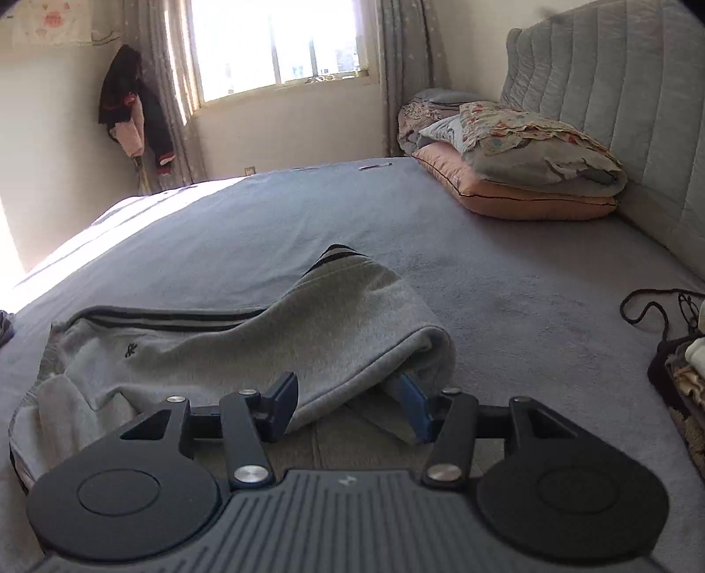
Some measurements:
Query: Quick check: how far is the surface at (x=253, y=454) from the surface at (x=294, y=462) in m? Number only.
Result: 0.206
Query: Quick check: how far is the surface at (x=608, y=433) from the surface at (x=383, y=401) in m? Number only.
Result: 0.222
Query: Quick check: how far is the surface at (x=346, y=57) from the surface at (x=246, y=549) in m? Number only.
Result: 2.768
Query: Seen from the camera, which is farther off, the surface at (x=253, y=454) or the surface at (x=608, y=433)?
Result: surface at (x=608, y=433)
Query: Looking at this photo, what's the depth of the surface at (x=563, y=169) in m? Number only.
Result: 0.513
